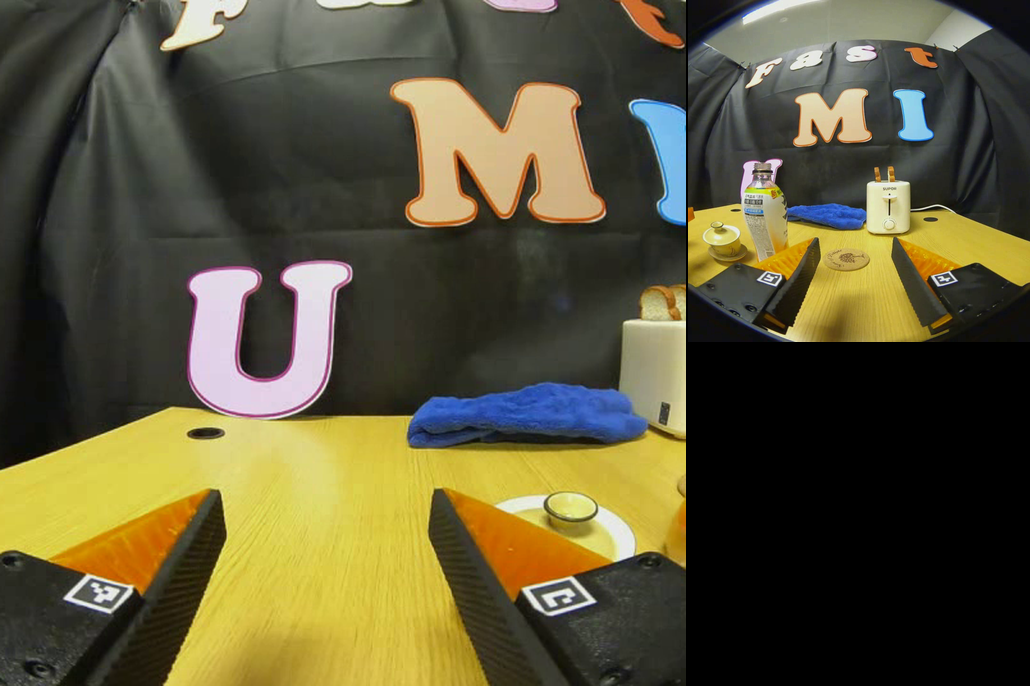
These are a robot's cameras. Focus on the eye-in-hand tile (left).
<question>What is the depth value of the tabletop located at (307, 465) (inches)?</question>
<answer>18.9 in.</answer>
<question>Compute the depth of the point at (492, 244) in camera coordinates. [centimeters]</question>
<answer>68.1 cm.</answer>
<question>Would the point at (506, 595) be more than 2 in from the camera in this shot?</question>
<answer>Yes.</answer>
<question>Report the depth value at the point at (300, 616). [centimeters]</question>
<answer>19.8 cm.</answer>
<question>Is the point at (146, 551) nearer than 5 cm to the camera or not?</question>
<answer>No.</answer>
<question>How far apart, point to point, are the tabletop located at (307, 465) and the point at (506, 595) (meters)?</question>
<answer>0.429 m.</answer>
